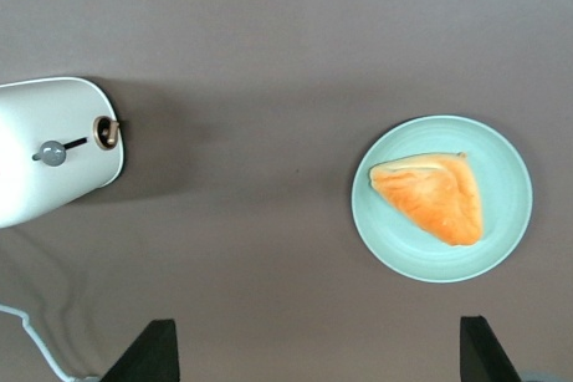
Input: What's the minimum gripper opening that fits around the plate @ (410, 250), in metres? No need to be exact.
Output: It measures about 0.20 m.
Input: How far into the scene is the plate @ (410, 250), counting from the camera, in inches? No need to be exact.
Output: That's 22 in.
